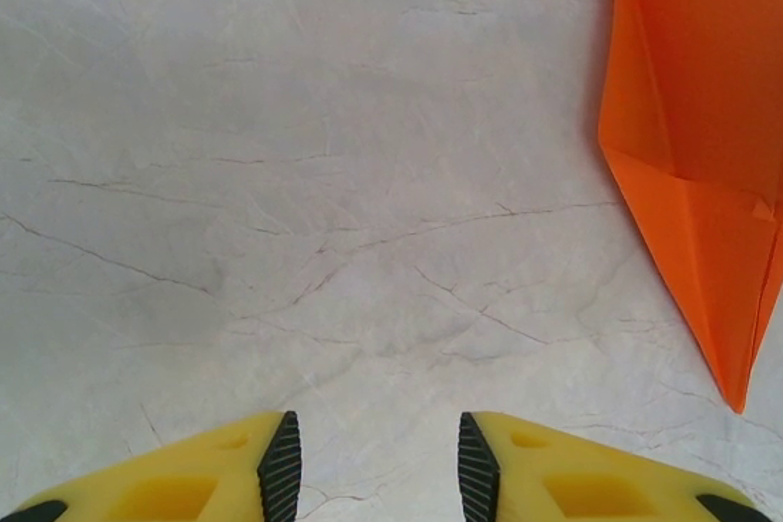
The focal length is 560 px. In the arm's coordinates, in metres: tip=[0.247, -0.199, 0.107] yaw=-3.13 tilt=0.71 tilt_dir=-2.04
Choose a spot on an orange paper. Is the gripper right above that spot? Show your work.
Orange paper: pixel (718, 110)
Where the gripper would land: (271, 385)
Error right in the image ≈ 0.177 m
Error up in the image ≈ 0.105 m
Image right, in the arm's axes = (cos(yaw), sin(yaw)) = (cos(-3.13), sin(-3.13)) = (-1.000, -0.012)
Image up, in the arm's axes = (-sin(yaw), cos(yaw)) = (0.012, -1.000)
Move = error right × image right + error up × image up = 0.177 × (-1.000, -0.012) + 0.105 × (0.012, -1.000) = (-0.176, -0.107) m
New position = tip + move = (0.247, -0.199) + (-0.176, -0.107) = (0.071, -0.306) m
Distance to move = √((-0.176)² + (-0.107)²) = 0.206 m
Lined up (within 0.02 m)? 0.206 ≥ 0.02, so no
